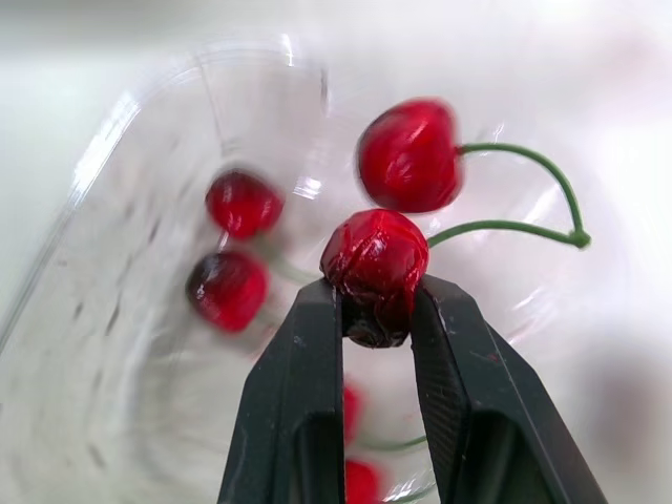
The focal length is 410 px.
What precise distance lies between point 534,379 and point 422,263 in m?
0.04

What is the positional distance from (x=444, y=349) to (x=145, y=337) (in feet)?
0.50

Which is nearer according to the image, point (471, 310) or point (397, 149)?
point (471, 310)

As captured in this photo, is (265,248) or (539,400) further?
(265,248)

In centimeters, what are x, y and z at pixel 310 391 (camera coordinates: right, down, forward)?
(-0.4, 2.1, 6.1)

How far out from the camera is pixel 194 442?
0.567 ft

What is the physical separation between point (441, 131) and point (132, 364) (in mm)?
157

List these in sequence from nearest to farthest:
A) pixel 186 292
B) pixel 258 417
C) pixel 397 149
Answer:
pixel 258 417 < pixel 397 149 < pixel 186 292

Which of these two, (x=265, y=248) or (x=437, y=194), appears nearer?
(x=437, y=194)

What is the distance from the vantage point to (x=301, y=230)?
19.4 centimetres

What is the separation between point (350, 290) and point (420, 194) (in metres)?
0.03

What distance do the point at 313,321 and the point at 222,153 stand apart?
5.68 inches

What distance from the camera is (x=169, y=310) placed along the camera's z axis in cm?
18.2

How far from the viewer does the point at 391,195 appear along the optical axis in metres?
0.10

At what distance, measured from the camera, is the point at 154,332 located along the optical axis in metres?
0.18

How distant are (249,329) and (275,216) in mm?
51

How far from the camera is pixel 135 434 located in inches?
6.76

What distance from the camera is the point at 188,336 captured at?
181 mm

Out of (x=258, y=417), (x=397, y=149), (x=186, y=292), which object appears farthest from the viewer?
(x=186, y=292)

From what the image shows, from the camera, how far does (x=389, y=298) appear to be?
0.09 meters

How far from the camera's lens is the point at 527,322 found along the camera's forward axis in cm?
19.3

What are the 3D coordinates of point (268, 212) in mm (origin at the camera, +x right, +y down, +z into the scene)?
(-28, -17, 177)

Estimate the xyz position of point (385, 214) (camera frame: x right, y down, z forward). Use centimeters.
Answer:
(1.1, -0.9, 9.2)
